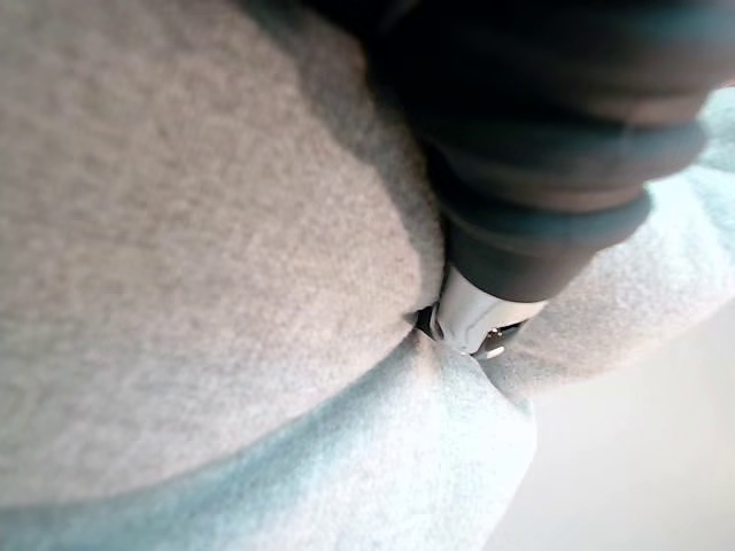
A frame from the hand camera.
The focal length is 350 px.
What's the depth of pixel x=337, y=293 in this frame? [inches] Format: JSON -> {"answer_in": 3}
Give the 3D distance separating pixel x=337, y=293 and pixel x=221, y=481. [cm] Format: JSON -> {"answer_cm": 4}
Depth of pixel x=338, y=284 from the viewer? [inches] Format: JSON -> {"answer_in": 3}
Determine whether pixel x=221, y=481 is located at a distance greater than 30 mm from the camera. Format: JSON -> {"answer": true}
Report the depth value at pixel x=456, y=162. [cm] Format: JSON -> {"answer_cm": 6}
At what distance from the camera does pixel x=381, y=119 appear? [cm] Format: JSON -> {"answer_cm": 6}
